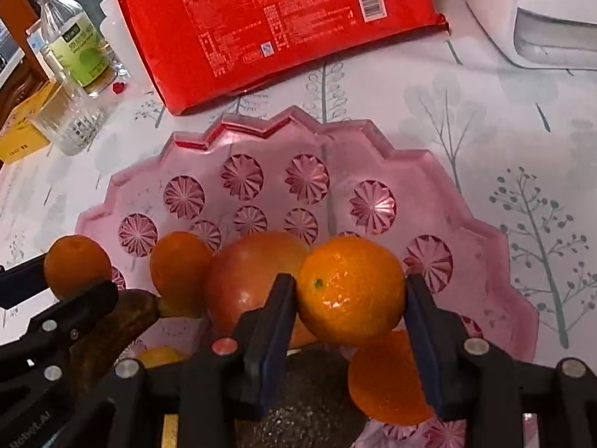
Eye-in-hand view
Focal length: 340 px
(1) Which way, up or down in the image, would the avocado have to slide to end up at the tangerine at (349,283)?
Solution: Up
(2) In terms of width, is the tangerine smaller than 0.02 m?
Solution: No
